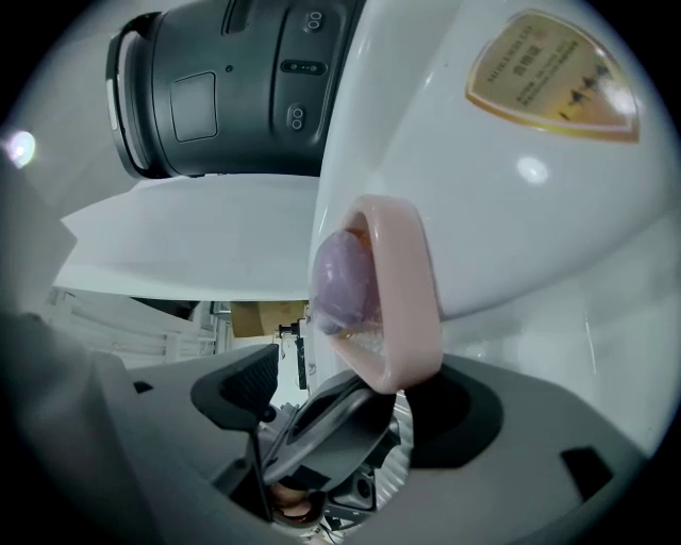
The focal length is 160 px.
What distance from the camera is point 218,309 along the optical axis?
182.8cm

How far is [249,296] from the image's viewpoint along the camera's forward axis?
349 millimetres

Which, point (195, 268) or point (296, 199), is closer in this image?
point (195, 268)

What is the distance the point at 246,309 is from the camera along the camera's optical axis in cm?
120.8

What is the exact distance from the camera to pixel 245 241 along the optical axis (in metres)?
0.252

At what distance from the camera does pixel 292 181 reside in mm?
337

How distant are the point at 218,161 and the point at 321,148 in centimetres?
27.7

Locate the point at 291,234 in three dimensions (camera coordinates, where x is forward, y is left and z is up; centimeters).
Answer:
(27.4, 8.5, 6.6)

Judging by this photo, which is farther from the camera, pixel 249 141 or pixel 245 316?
pixel 245 316

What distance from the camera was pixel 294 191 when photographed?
0.324 m

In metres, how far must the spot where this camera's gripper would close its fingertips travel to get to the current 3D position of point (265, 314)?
1.358

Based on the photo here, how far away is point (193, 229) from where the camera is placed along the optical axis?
233mm

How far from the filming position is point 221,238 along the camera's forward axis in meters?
0.242

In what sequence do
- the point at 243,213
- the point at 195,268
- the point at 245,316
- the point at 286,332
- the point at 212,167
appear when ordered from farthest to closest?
1. the point at 245,316
2. the point at 286,332
3. the point at 212,167
4. the point at 243,213
5. the point at 195,268

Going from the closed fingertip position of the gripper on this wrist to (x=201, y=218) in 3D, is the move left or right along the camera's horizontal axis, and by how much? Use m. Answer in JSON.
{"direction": "left", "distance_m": 0.258}

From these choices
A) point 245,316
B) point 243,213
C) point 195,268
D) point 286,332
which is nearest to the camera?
point 195,268

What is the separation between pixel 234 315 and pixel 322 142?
4.266ft

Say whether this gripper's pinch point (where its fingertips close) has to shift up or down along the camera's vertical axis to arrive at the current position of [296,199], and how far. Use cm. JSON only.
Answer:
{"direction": "up", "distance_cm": 20.4}

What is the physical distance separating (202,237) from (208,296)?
17.8 centimetres

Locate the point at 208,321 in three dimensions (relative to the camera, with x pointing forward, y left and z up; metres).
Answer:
(2.510, 2.513, -0.966)

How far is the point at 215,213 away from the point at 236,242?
0.091m

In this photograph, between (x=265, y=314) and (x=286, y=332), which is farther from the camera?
(x=265, y=314)

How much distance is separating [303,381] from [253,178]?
127.2 cm

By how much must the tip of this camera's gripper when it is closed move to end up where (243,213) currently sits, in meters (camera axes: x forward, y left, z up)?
(0.164, 0.176, 0.165)

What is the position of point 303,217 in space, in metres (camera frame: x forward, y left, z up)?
(0.296, 0.068, 0.104)

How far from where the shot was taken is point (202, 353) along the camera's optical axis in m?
2.265

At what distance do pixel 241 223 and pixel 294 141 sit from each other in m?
0.247
